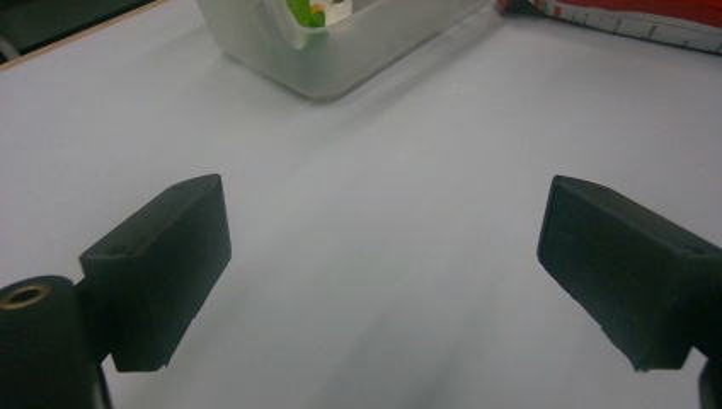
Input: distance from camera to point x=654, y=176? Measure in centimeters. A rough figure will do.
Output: approximately 19 centimeters
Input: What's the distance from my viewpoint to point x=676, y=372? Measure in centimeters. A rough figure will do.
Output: approximately 12 centimeters
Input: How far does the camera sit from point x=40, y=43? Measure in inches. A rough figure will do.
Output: approximately 52 inches
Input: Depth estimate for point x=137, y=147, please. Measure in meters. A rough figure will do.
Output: approximately 0.23 meters
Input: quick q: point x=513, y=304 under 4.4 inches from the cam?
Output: nope
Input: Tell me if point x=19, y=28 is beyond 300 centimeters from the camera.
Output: nope
